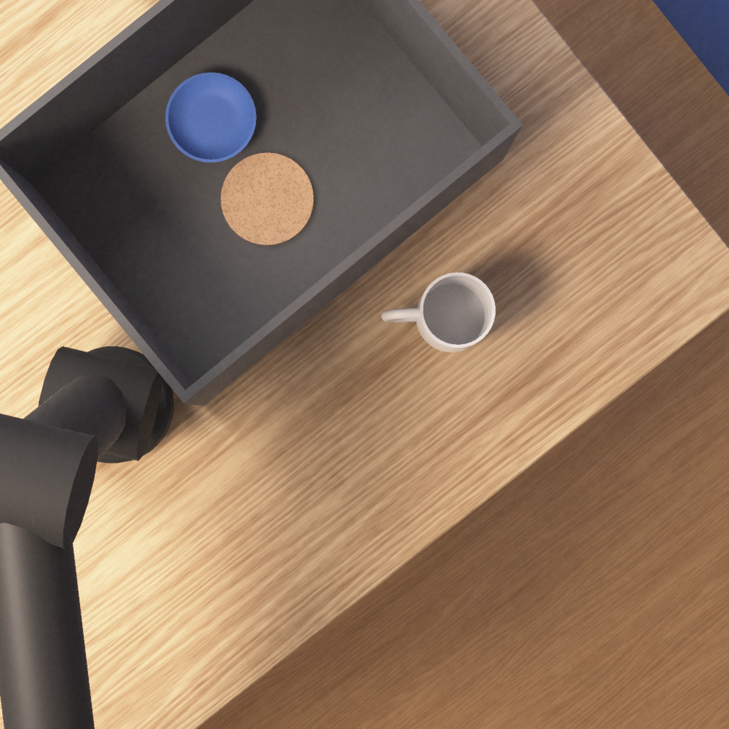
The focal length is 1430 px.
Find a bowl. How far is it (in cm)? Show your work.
Position in the image: (211, 117)
Endpoints: (178, 85), (242, 149)
Apparent span = √((242 - 178)² + (149 - 85)²) = 91 px
Real span ≈ 9.1 cm
Distance = focal length · real span / apparent span = 1430 · 9.1 / 91 = 143.0 cm
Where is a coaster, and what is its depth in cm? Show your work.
Position in the image: (267, 199)
Endpoints: (246, 240), (287, 157)
Apparent span = √((287 - 246)² + (240 - 157)²) = 93 px
Real span ≈ 9.5 cm
Distance = focal length · real span / apparent span = 1430 · 9.5 / 93 = 146.1 cm
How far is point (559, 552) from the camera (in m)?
2.12
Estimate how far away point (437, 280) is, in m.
1.38
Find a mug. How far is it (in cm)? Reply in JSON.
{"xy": [450, 312], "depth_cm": 146.3}
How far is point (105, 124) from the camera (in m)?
1.47
